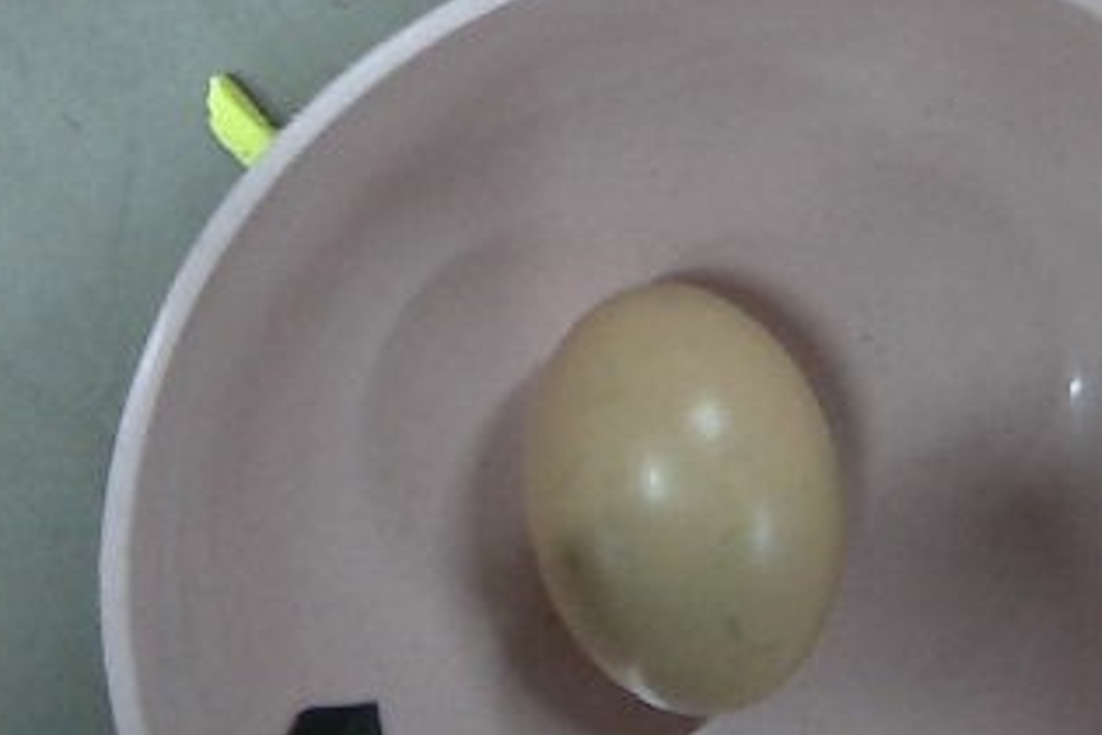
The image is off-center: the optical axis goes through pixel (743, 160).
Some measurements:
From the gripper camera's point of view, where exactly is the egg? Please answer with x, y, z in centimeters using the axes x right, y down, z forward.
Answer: (-0.8, 4.3, 20.9)
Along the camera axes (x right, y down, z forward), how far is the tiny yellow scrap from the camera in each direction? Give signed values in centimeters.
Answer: (-7.6, -0.6, 24.0)
